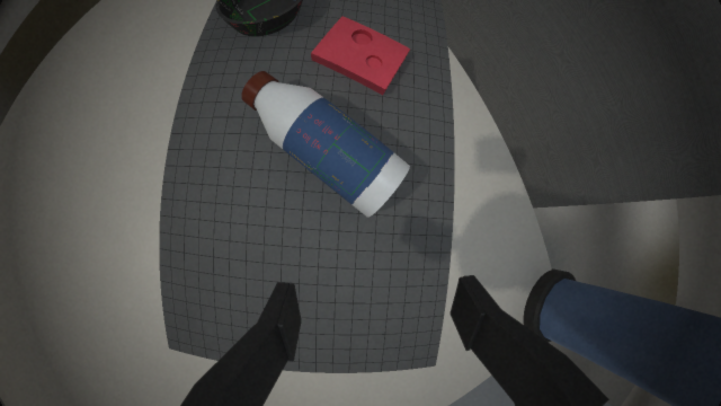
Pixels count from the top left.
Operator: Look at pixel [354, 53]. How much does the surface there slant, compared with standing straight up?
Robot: 90°
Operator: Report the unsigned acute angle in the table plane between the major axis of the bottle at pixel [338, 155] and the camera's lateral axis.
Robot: 38°
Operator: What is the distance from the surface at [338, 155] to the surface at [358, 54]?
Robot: 113 mm
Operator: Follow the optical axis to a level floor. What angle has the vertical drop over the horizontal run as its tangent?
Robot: 81°
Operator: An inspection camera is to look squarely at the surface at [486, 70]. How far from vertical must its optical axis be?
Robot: 90°
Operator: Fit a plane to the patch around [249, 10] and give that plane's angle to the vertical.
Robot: 90°
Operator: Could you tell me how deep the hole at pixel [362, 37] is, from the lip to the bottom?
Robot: 7 mm
